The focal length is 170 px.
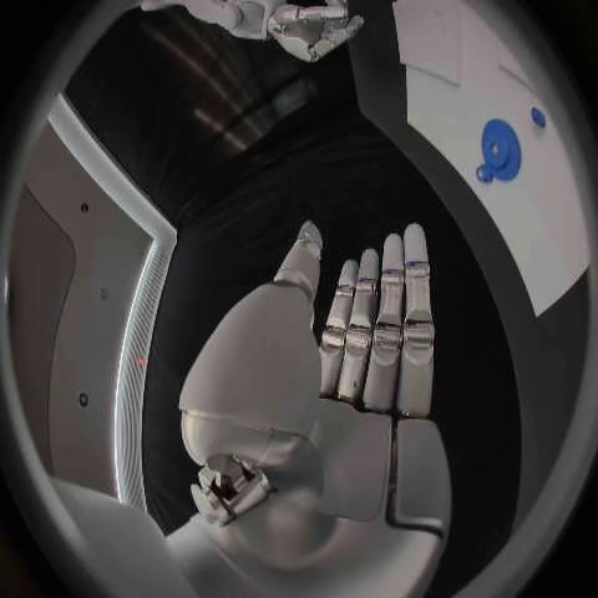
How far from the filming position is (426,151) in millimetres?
228

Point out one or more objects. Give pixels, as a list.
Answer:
- board (522,186)

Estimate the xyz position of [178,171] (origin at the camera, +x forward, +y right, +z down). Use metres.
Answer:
(1.171, -1.133, -0.949)

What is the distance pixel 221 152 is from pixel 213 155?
74mm

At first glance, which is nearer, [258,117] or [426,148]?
[426,148]

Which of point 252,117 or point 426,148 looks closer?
point 426,148

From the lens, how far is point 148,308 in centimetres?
132.6

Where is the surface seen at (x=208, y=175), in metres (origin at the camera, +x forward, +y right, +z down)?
(1.276, -0.848, -0.914)

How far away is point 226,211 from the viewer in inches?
50.15

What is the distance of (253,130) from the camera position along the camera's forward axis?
101.3 centimetres

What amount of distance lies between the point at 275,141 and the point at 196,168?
760 millimetres

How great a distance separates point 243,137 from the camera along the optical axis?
105.1 cm

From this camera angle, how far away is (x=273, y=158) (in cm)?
119.4

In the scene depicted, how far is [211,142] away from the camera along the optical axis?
1029 mm

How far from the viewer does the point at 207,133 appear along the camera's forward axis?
963 mm

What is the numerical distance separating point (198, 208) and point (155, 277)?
76.9cm

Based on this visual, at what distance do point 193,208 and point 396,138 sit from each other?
1.979 metres
